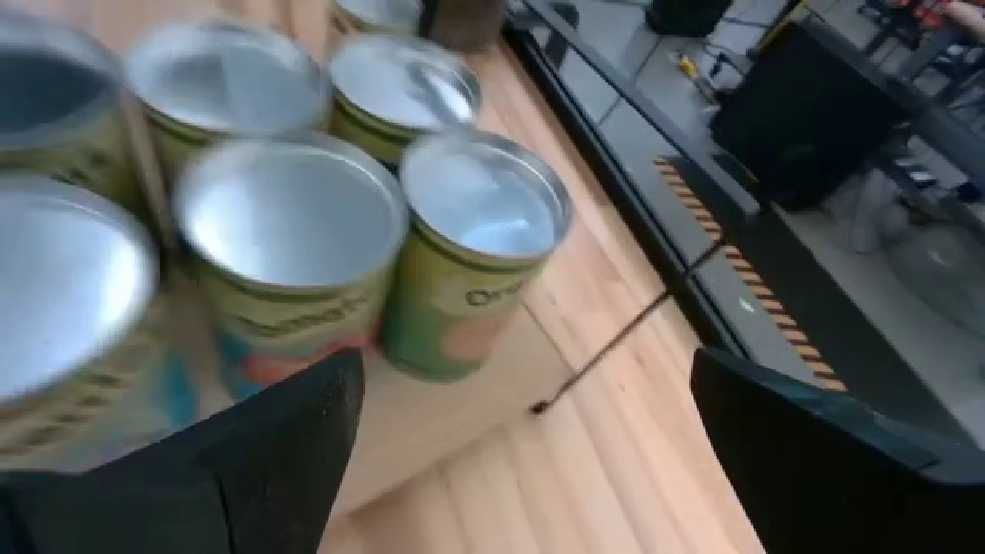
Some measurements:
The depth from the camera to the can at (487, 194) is nineteen centimetres.
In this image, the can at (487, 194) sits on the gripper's left.
